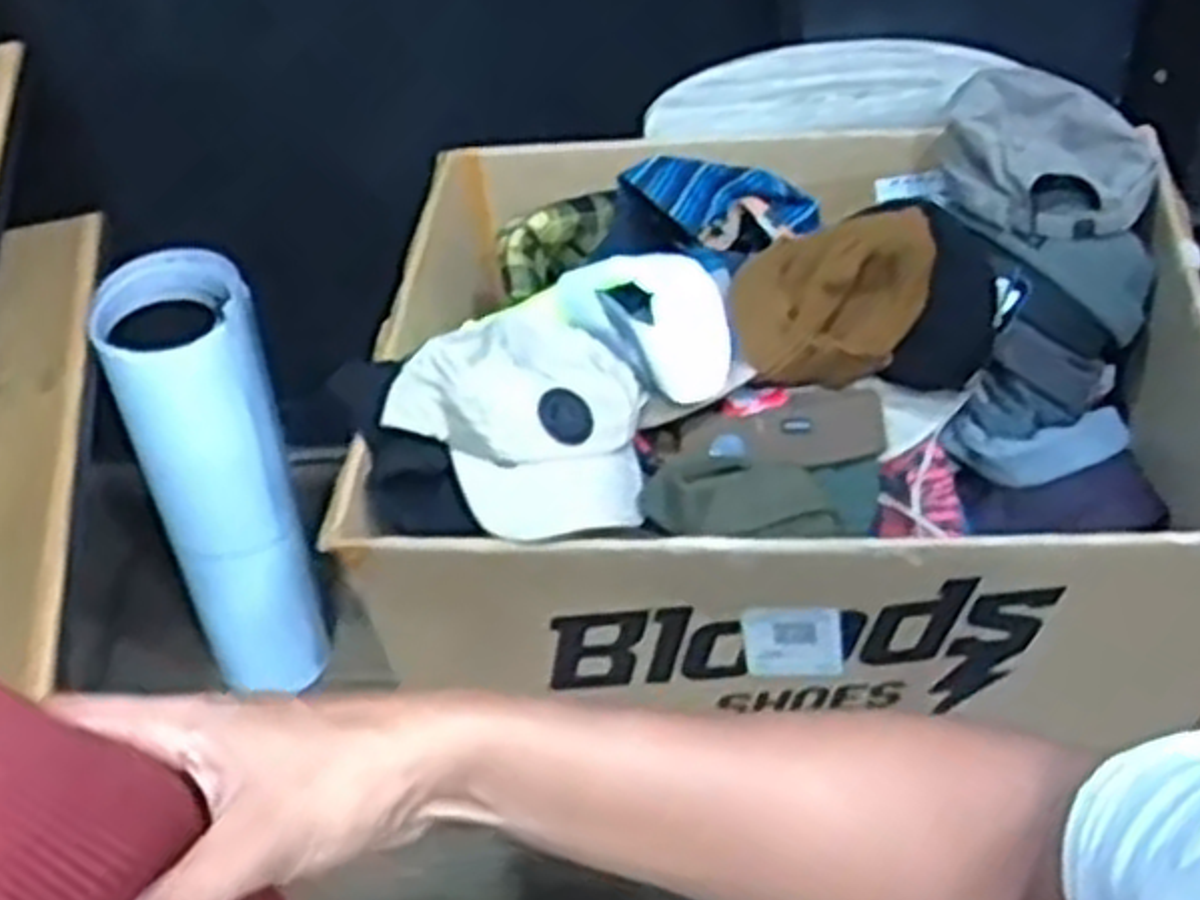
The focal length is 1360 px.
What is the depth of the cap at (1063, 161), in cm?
120.8
